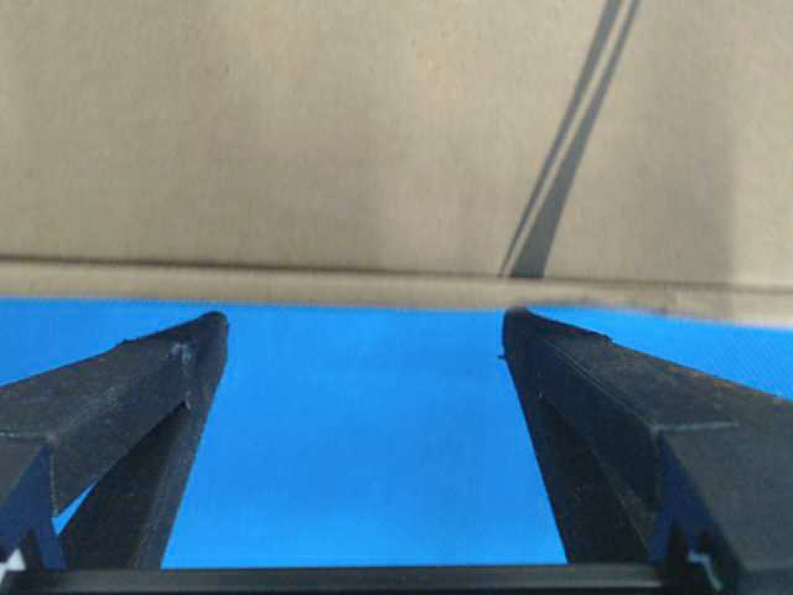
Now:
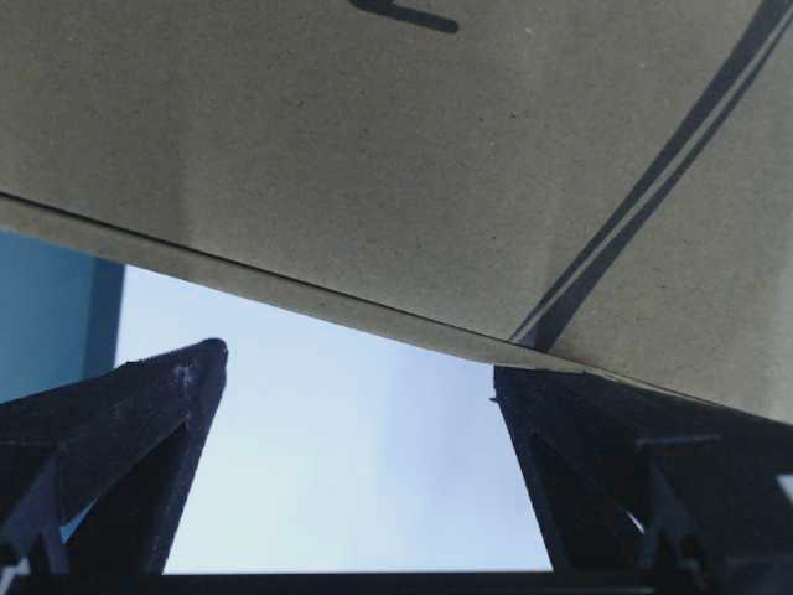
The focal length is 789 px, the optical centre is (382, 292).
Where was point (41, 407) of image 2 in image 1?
on the gripper
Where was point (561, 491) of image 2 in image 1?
on the gripper
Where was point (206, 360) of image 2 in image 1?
on the gripper
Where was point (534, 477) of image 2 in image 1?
on the gripper
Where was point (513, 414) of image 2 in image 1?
on the gripper
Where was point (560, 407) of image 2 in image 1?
on the gripper
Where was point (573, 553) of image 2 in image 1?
on the gripper
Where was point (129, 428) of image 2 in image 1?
on the gripper
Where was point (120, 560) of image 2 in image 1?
on the gripper
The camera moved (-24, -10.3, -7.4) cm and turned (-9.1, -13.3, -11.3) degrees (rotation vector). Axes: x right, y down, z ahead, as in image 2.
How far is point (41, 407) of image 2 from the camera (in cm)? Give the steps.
Same point in image 1: it moves with the camera, so can't triangulate
Estimated depth ≈ 11.0 cm
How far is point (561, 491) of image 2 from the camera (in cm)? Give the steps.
Same point in image 1: it moves with the camera, so can't triangulate
Estimated depth ≈ 13.2 cm
